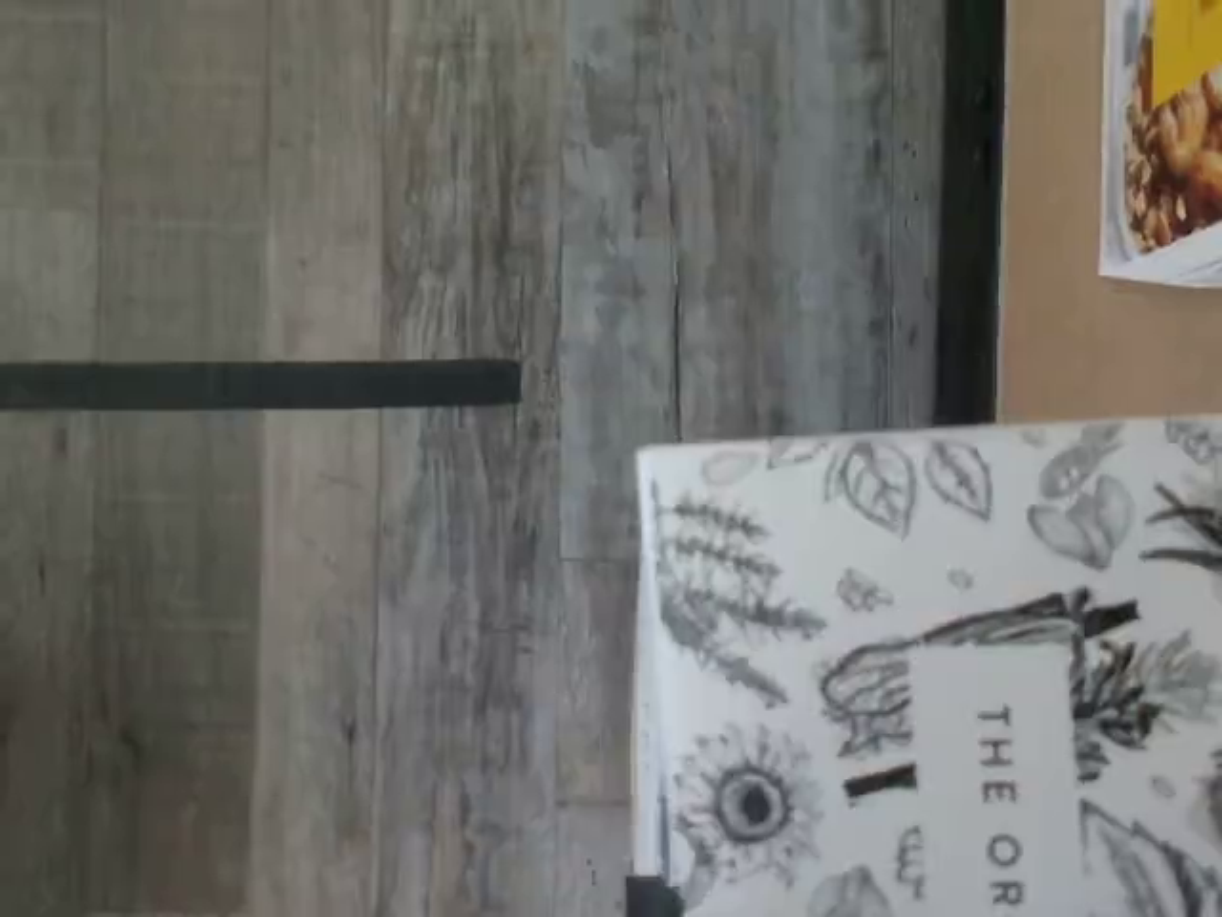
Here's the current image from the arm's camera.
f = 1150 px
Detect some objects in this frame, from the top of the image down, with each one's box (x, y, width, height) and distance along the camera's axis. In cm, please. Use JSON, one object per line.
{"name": "cardboard box", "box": [1100, 0, 122, 287], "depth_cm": 34.7}
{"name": "cardboard box", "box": [999, 0, 223, 422], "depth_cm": 39.4}
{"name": "black tape strip", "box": [0, 359, 521, 52], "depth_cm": 46.2}

